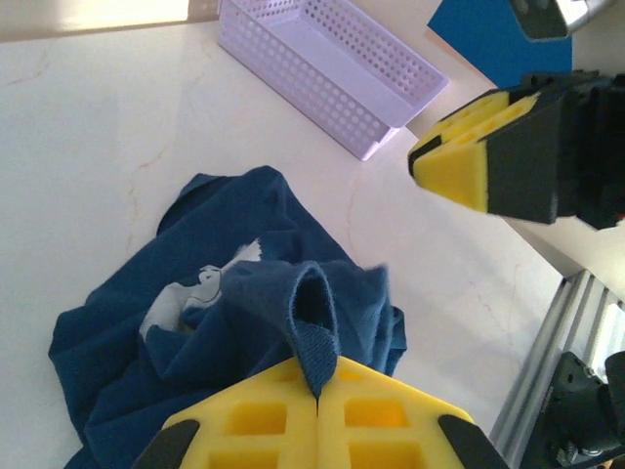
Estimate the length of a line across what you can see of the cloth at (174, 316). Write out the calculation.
Physical size ≈ 28.8 cm
Edges: (52, 361), (346, 255)
Size in the image = sqrt((346 - 52)^2 + (361 - 255)^2) = 313 px
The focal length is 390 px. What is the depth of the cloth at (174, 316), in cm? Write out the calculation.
Depth = focal length * physical size / size in the image = 390 * 28.8 / 313 = 35.9 cm
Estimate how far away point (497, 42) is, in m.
0.606
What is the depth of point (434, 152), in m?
0.190
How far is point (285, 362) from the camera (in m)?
0.087
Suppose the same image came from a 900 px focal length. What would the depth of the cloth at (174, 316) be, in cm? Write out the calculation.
Depth = focal length * physical size / size in the image = 900 * 28.8 / 313 = 82.8 cm
